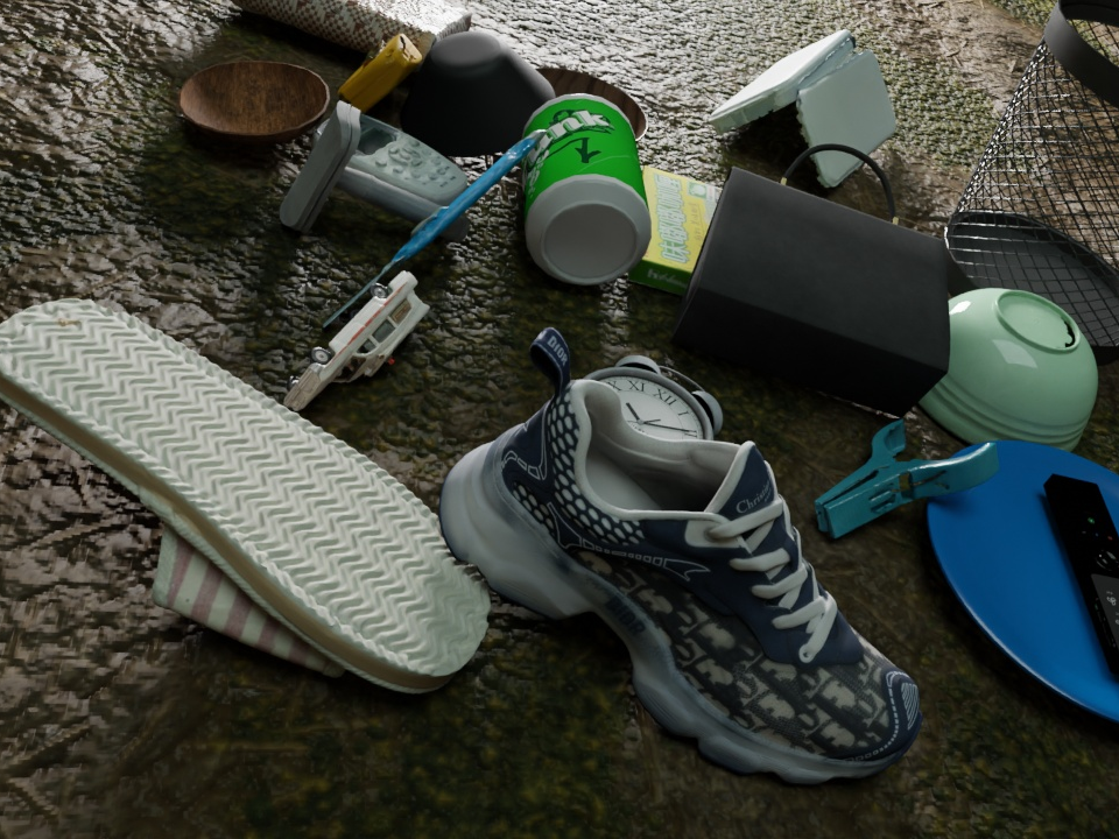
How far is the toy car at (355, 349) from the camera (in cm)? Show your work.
Edge pixels: (416, 281), (289, 409)
Real size across the line of sight ≈ 10.7 cm
Size in the image = √((416 - 289)² + (409 - 281)²) = 180 px
Focal length ≈ 1070 px
Distance from the camera = focal length × real size / size in the image = 1070 × 10.7 / 180 = 63.6 cm
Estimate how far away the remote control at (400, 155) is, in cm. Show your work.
Edge pixels: (357, 141), (466, 185)
Real size across the line of sight ≈ 8.5 cm
Size in the image = √((466 - 357)² + (185 - 141)²) = 118 px
Distance from the camera = focal length × real size / size in the image = 1070 × 8.5 / 118 = 77.1 cm
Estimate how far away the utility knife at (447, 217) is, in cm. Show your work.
Edge pixels: (322, 323), (544, 132)
Real size across the line of sight ≈ 19.3 cm
Size in the image = √((544 - 322)² + (323 - 132)²) = 293 px
Distance from the camera = focal length × real size / size in the image = 1070 × 19.3 / 293 = 70.5 cm
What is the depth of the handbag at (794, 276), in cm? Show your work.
Edge pixels: (697, 257), (949, 345)
Real size across the line of sight ≈ 19.3 cm
Size in the image = √((949 - 697)² + (345 - 257)²) = 267 px
Distance from the camera = focal length × real size / size in the image = 1070 × 19.3 / 267 = 77.3 cm
